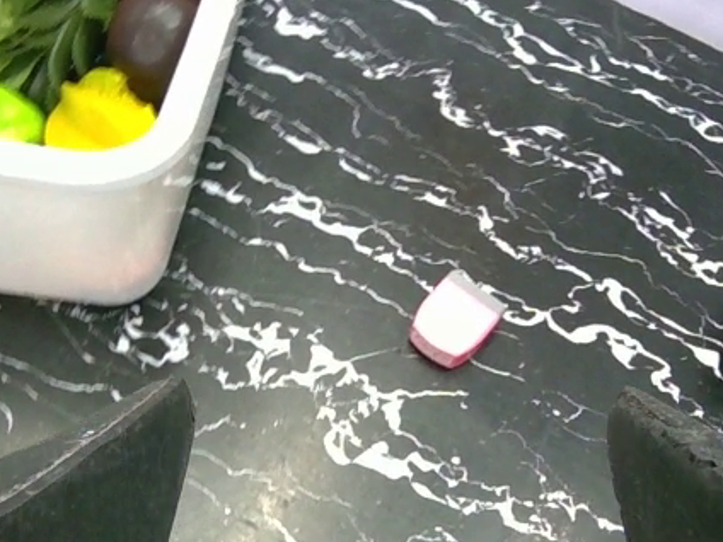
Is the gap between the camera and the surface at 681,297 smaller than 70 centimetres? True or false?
True.

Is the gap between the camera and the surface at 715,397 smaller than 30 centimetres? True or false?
False.

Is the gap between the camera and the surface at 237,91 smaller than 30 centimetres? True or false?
False.

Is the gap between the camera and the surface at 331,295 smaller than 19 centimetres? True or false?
False.

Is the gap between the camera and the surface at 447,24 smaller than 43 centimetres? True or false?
False.

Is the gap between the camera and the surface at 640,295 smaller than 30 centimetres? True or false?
False.

